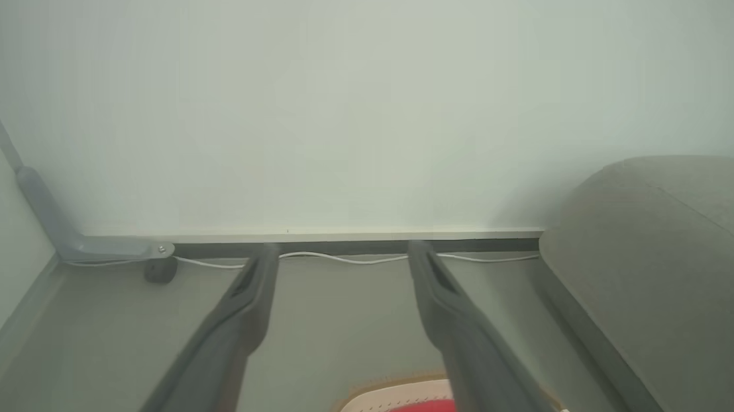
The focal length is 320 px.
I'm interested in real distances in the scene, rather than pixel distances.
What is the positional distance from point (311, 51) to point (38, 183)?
0.499m

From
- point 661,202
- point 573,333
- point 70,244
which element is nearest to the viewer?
point 661,202

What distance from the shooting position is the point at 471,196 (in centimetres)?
71.4

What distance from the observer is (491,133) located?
62.8 centimetres

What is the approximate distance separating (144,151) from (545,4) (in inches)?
26.83

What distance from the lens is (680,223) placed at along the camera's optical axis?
0.432 m

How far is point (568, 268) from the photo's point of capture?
591mm

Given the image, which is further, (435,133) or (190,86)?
(435,133)

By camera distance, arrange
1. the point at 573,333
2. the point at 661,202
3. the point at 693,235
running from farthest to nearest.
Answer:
the point at 573,333 → the point at 661,202 → the point at 693,235

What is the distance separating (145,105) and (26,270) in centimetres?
34.4

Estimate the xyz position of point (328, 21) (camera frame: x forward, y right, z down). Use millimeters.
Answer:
(471, -55, -263)

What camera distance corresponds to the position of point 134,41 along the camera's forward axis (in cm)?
43.7

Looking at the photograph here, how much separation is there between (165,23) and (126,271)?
0.487 meters

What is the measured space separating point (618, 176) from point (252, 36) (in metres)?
0.609

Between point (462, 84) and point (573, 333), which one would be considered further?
point (573, 333)

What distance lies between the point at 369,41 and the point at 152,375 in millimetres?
622

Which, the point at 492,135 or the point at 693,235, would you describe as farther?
the point at 492,135

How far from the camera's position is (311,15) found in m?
0.462

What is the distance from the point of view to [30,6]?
0.386m

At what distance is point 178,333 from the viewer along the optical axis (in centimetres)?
53.4

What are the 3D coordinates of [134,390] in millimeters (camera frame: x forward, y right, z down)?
(448, -356, 284)

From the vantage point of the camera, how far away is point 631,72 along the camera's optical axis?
23.41 inches

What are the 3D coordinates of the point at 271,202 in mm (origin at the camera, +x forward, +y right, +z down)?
(640, -190, -8)
